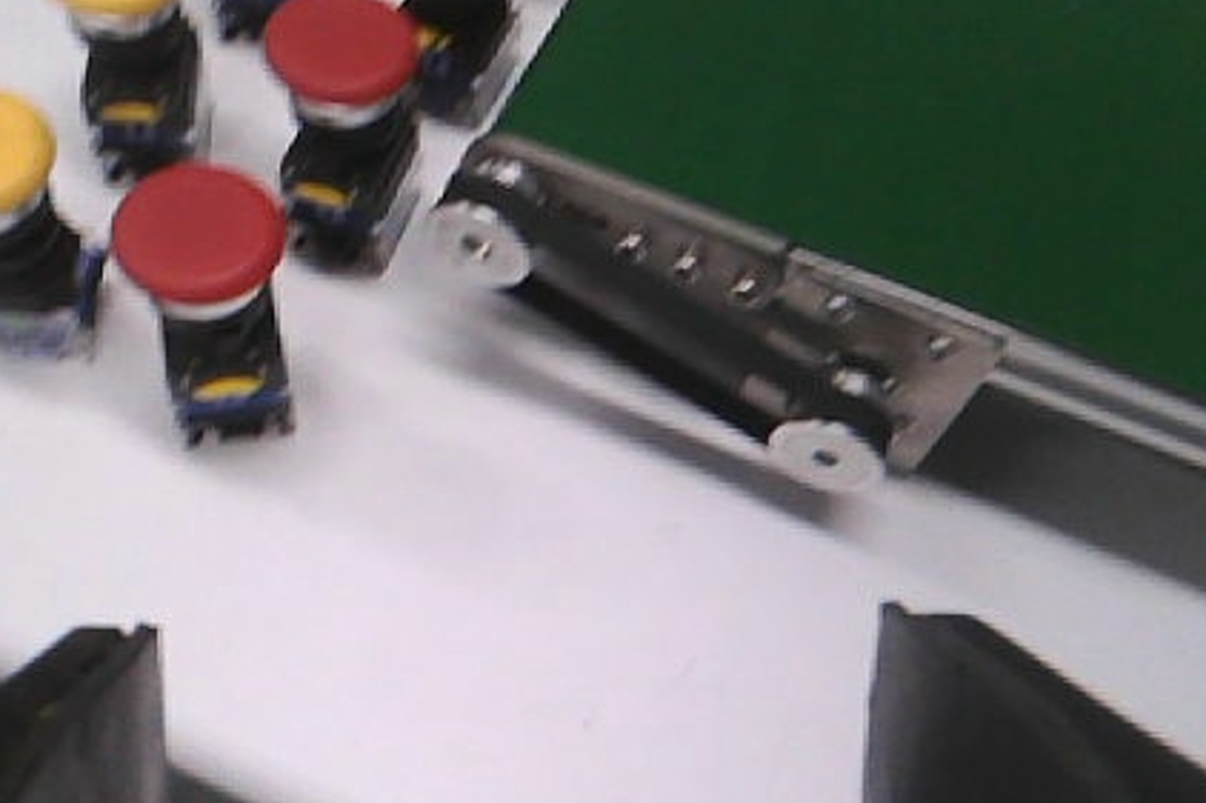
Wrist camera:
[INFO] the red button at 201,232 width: 37 mm.
